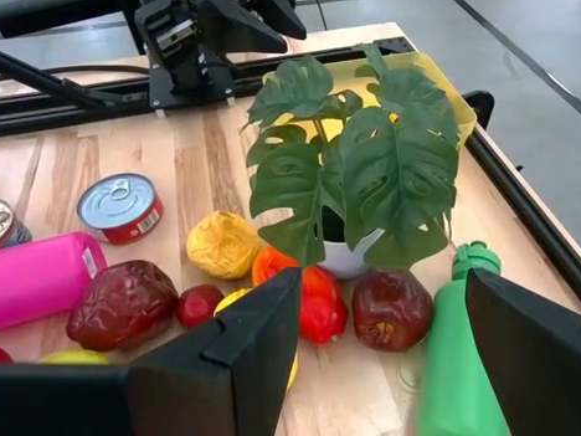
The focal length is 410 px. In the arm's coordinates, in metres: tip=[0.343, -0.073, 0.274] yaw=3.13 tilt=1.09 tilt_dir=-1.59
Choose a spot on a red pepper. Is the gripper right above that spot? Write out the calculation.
Red pepper: pixel (323, 311)
Spot straight below the gripper: below the image
Error right in the image ≈ -0.027 m
Error up in the image ≈ 0.122 m
Image right, in the arm's axes = (cos(yaw), sin(yaw)) = (cos(3.13), sin(3.13)) = (-1.000, 0.012)
Image up, in the arm's axes = (-sin(yaw), cos(yaw)) = (-0.012, -1.000)
Move = error right × image right + error up × image up = -0.027 × (-1.000, 0.012) + 0.122 × (-0.012, -1.000) = (0.026, -0.122) m
Target = tip + move = (0.343, -0.073) + (0.026, -0.122) = (0.369, -0.195) m
Distance to move = √(0.026² + (-0.122)²) = 0.125 m
Lined up (within 0.02 m)? 0.125 ≥ 0.02, so no
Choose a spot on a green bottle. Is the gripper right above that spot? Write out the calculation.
Green bottle: pixel (458, 406)
Spot straight below the gripper: below the image
Error right in the image ≈ 0.079 m
Error up in the image ≈ 0.037 m
Image right, in the arm's axes = (cos(yaw), sin(yaw)) = (cos(3.13), sin(3.13)) = (-1.000, 0.012)
Image up, in the arm's axes = (-sin(yaw), cos(yaw)) = (-0.012, -1.000)
Move = error right × image right + error up × image up = 0.079 × (-1.000, 0.012) + 0.037 × (-0.012, -1.000) = (-0.079, -0.036) m
Target = tip + move = (0.343, -0.073) + (-0.079, -0.036) = (0.264, -0.109) m
Distance to move = √((-0.079)² + (-0.036)²) = 0.087 m
Lined up (within 0.02 m)? 0.087 ≥ 0.02, so no
